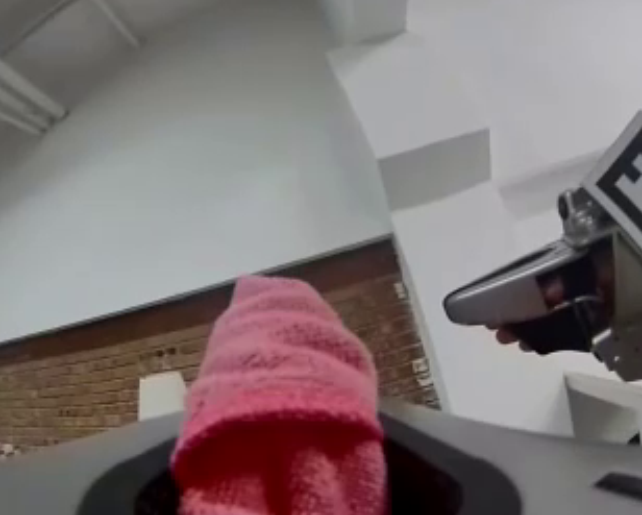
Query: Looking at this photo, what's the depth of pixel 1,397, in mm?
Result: 1335 millimeters.
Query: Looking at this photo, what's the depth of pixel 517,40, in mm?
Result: 1268 millimeters.
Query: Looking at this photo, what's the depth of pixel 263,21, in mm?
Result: 1425 millimeters.
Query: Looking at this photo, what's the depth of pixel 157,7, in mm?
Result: 1361 millimeters.
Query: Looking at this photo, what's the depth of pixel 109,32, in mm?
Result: 1357 millimeters.
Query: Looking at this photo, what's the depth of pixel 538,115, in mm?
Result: 1195 millimeters.
